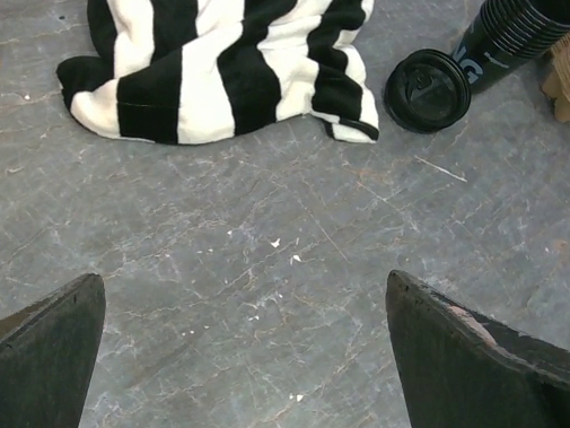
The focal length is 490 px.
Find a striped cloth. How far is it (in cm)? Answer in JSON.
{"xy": [226, 26], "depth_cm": 47.6}
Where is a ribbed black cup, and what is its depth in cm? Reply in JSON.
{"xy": [532, 9], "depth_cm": 48.9}
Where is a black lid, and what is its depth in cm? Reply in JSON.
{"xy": [429, 88], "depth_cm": 56.8}
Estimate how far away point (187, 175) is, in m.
0.479
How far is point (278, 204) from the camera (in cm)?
49.4
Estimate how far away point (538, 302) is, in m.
0.534
